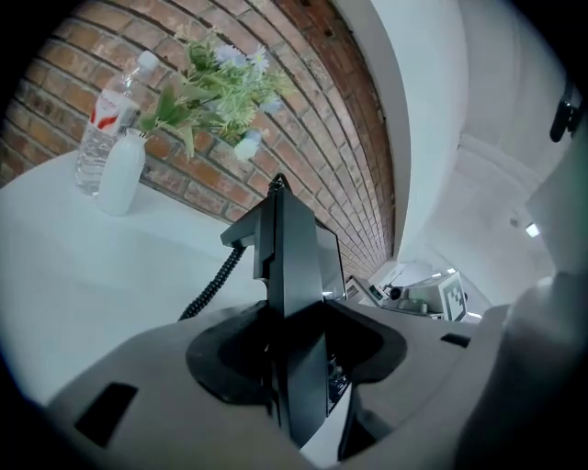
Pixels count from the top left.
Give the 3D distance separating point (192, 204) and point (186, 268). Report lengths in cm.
about 20.7 centimeters
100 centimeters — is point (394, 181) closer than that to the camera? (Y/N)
Y
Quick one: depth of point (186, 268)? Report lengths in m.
about 0.197 meters
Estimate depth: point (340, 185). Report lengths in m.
about 0.560 meters
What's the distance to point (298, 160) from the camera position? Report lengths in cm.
about 40.0 centimeters
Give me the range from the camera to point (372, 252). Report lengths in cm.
about 145.8 centimeters
